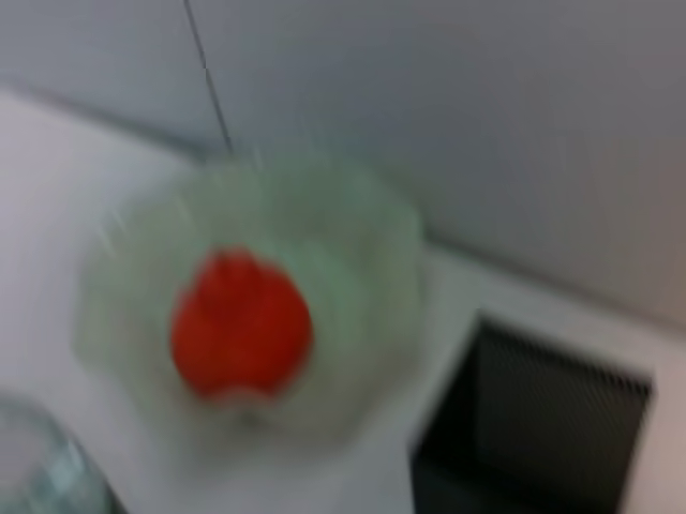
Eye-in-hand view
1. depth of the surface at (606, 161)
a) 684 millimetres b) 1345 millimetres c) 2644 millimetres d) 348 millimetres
d) 348 millimetres
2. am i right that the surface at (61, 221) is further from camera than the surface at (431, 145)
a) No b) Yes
b) Yes
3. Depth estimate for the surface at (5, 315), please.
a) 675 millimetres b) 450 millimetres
b) 450 millimetres
